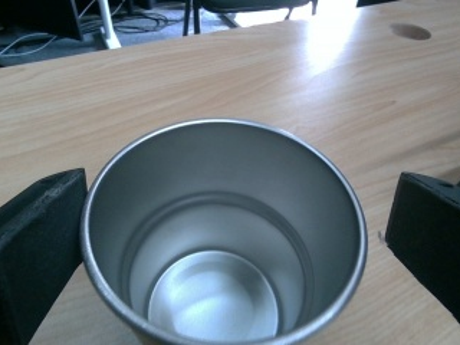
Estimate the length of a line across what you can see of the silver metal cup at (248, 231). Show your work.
Real size ≈ 7.4 cm
Edges: (82, 231), (365, 231)
Size in the image = 365 - 82 = 283 px
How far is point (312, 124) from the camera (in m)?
0.252
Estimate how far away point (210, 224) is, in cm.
13.1
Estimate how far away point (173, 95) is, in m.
0.276
